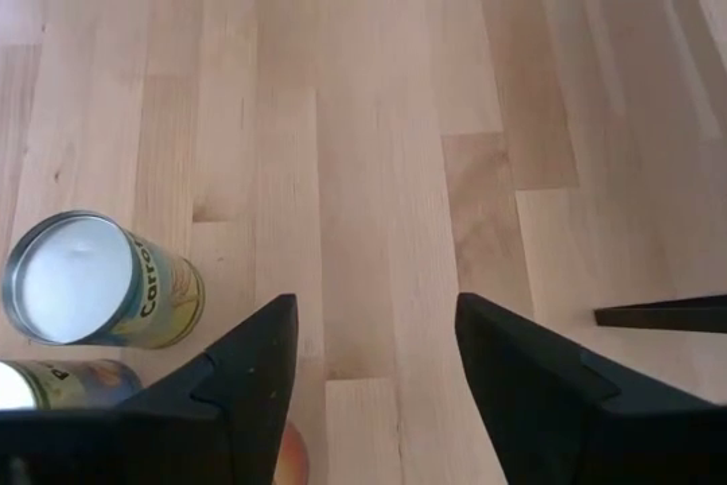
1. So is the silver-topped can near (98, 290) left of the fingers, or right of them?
left
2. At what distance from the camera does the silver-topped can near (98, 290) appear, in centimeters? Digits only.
21.4
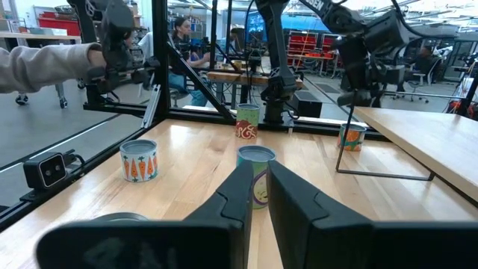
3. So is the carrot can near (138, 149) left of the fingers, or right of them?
left
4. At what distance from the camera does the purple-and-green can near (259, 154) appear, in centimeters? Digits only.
38.9
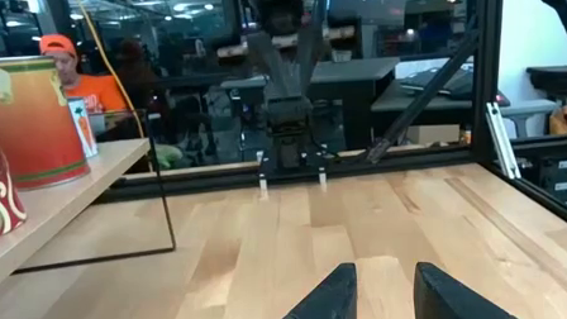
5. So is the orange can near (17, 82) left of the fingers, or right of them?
left
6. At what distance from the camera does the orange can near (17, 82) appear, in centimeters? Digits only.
30.0
